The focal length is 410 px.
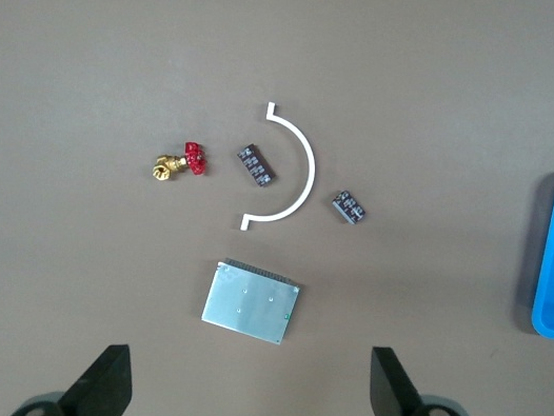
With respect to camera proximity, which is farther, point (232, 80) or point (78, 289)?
point (78, 289)

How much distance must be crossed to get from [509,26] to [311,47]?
29.9cm

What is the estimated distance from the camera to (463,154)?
635 mm

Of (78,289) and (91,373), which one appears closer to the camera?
(91,373)

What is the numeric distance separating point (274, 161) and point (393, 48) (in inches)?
9.76

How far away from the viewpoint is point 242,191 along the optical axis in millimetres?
649

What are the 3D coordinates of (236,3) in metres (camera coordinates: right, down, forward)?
(-0.061, -0.308, 0.618)

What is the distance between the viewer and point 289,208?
62.8 cm

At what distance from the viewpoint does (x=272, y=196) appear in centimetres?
64.8

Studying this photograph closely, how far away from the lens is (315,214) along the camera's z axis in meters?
0.649

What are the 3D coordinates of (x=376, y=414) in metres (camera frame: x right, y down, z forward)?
(0.035, 0.072, 0.140)

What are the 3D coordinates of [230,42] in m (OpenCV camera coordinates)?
(-0.071, -0.252, 0.624)

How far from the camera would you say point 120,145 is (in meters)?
0.644

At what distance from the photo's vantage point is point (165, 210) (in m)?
0.654

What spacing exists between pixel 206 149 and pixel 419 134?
1.088ft

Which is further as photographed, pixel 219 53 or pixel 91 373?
pixel 219 53

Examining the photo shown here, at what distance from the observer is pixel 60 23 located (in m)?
0.626

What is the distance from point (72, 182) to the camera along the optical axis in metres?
0.652

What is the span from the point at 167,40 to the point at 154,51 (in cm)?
2.7

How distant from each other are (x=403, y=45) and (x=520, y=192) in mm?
293
